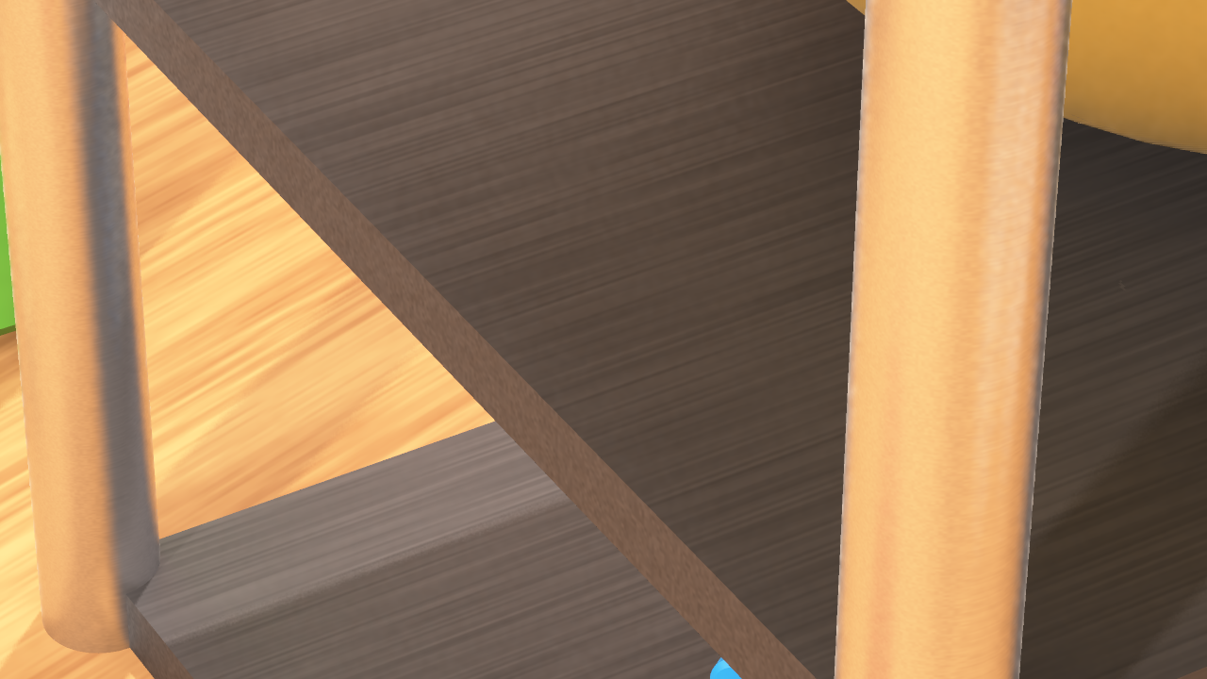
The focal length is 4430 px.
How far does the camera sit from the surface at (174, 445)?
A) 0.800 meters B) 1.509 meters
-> A
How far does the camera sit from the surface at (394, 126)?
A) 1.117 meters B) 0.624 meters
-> B
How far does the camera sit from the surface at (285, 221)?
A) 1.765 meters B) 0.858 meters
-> B
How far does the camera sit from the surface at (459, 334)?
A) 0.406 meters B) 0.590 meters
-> B
